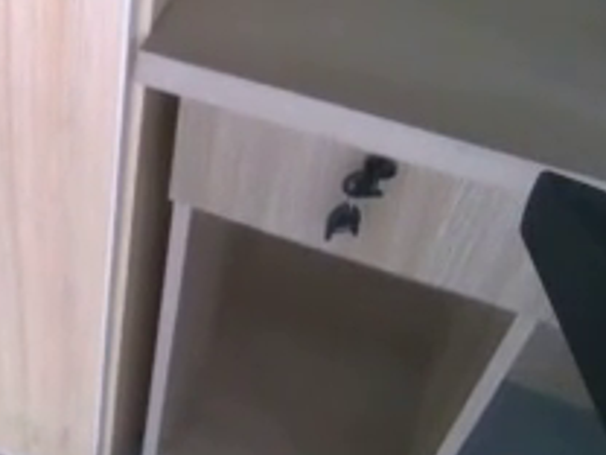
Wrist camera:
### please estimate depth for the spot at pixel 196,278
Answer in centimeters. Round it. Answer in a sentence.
The camera is separated from the spot at pixel 196,278 by 89 cm.

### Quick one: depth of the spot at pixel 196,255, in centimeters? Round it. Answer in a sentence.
In camera coordinates, the spot at pixel 196,255 has a depth of 85 cm.

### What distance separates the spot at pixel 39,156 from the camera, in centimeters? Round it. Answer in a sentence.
The camera is separated from the spot at pixel 39,156 by 73 cm.

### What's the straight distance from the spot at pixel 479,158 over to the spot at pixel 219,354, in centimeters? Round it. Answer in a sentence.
The vector from the spot at pixel 479,158 to the spot at pixel 219,354 has a length of 57 cm.

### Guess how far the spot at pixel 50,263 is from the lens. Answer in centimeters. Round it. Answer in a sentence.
Relative to the camera, the spot at pixel 50,263 sits at a depth of 81 cm.

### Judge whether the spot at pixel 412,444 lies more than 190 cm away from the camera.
No

